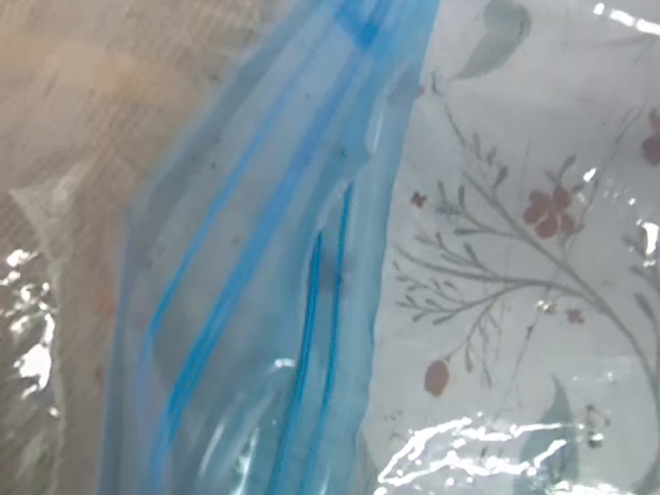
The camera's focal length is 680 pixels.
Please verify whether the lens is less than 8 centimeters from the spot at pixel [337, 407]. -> no
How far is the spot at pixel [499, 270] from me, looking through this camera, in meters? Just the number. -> 0.186
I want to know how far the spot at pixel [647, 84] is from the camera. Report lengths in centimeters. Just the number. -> 19.2
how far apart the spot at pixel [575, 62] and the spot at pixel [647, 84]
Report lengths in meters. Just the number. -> 0.017
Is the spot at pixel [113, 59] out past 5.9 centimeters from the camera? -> yes
